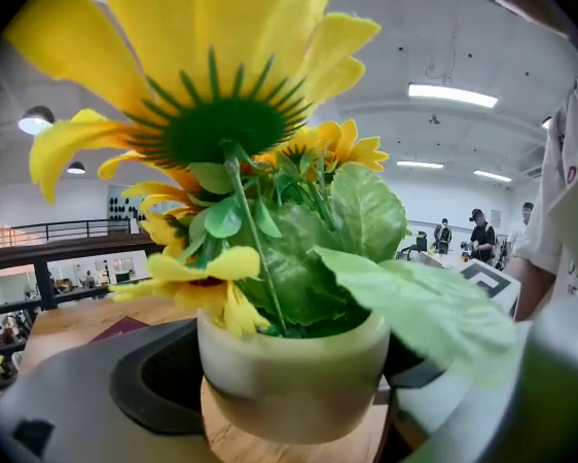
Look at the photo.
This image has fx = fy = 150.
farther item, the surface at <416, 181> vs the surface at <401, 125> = surface at <416, 181>
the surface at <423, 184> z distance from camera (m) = 3.98
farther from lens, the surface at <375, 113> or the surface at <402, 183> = surface at <402, 183>
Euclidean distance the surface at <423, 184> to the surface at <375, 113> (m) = 3.02
